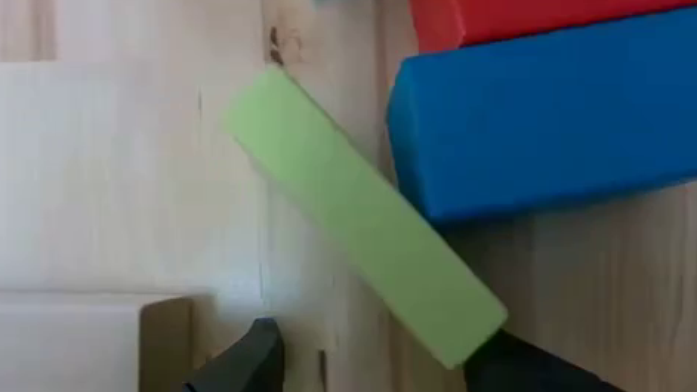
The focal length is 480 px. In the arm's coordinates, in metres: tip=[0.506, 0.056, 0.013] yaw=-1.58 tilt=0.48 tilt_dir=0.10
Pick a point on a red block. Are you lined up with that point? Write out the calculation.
Red block: pixel (460, 18)
Spot straight below the gripper: (372, 345)
Offset right in the picture ≈ 0.014 m
Offset up in the picture ≈ 0.054 m
Picture right, in the arm's axes = (cos(yaw), sin(yaw)) = (cos(-1.58), sin(-1.58)) = (-0.009, -1.000)
Picture up, in the arm's axes = (-sin(yaw), cos(yaw)) = (1.000, -0.009)
Move = offset right × picture right + offset up × picture up = 0.014 × (-0.009, -1.000) + 0.054 × (1.000, -0.009) = (0.054, -0.014) m
Goal = tip + move = (0.506, 0.056) + (0.054, -0.014) = (0.560, 0.042) m
Length of the move = √(0.054² + (-0.014)²) = 0.056 m
Lined up (within 0.02 m)? 0.056 ≥ 0.02, so no
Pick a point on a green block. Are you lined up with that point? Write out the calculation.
Green block: pixel (398, 252)
Spot straight below the gripper: (372, 345)
Offset right in the picture ≈ 0.004 m
Offset up in the picture ≈ 0.016 m
Picture right, in the arm's axes = (cos(yaw), sin(yaw)) = (cos(-1.58), sin(-1.58)) = (-0.009, -1.000)
Picture up, in the arm's axes = (-sin(yaw), cos(yaw)) = (1.000, -0.009)
Move = offset right × picture right + offset up × picture up = 0.004 × (-0.009, -1.000) + 0.016 × (1.000, -0.009) = (0.016, -0.004) m
Goal = tip + move = (0.506, 0.056) + (0.016, -0.004) = (0.522, 0.052) m
Length of the move = √(0.016² + (-0.004)²) = 0.016 m
Lined up (within 0.02 m)? 0.016 < 0.02, so yes
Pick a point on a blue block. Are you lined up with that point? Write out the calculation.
Blue block: pixel (571, 116)
Spot straight below the gripper: (372, 345)
Offset right in the picture ≈ 0.032 m
Offset up in the picture ≈ 0.038 m
Picture right, in the arm's axes = (cos(yaw), sin(yaw)) = (cos(-1.58), sin(-1.58)) = (-0.009, -1.000)
Picture up, in the arm's axes = (-sin(yaw), cos(yaw)) = (1.000, -0.009)
Move = offset right × picture right + offset up × picture up = 0.032 × (-0.009, -1.000) + 0.038 × (1.000, -0.009) = (0.038, -0.032) m
Goal = tip + move = (0.506, 0.056) + (0.038, -0.032) = (0.544, 0.024) m
Length of the move = √(0.038² + (-0.032)²) = 0.050 m
Lined up (within 0.02 m)? 0.050 ≥ 0.02, so no
